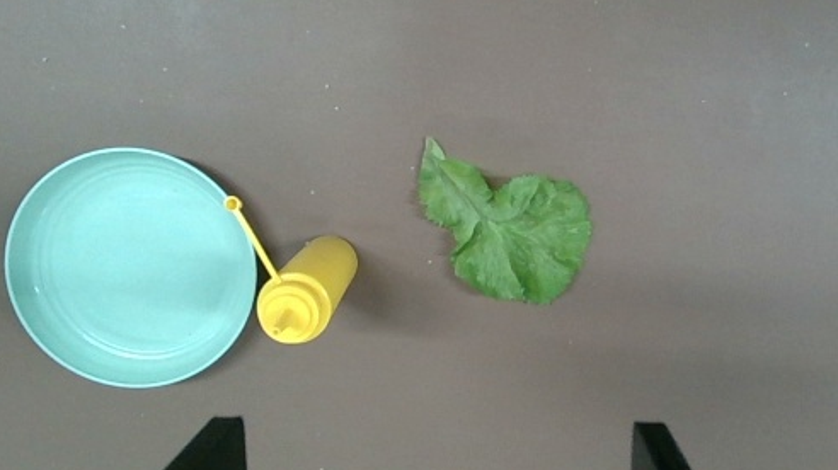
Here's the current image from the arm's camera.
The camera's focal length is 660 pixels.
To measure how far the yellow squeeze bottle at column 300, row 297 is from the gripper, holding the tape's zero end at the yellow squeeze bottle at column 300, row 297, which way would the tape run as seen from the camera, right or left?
right

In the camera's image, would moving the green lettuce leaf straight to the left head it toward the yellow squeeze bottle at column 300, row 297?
yes

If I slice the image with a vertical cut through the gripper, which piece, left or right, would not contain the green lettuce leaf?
left

